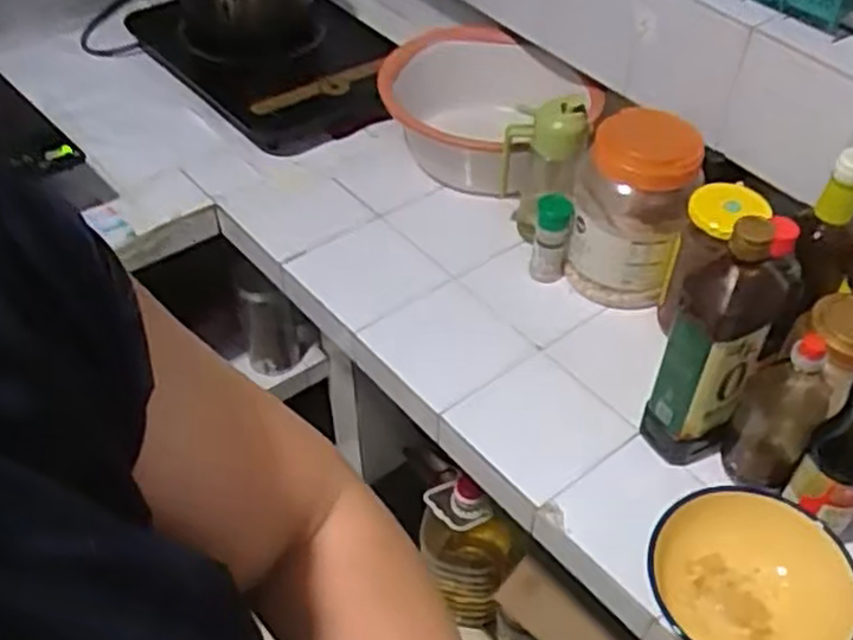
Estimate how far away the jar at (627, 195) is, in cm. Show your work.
Edge pixels: (662, 111), (599, 304)
Real span ≈ 23.4 cm
Span in pixels = √((662 − 599)² + (304 − 111)²) = 203 px
Focal length ≈ 820 px
Distance = focal length × real span / span in pixels = 820 × 23.4 / 203 = 94.5 cm
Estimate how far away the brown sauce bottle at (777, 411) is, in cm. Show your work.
Edge pixels: (823, 340), (733, 483)
Real span ≈ 16.1 cm
Span in pixels = √((823 − 733)² + (483 − 340)²) = 169 px
Distance = focal length × real span / span in pixels = 820 × 16.1 / 169 = 78.1 cm
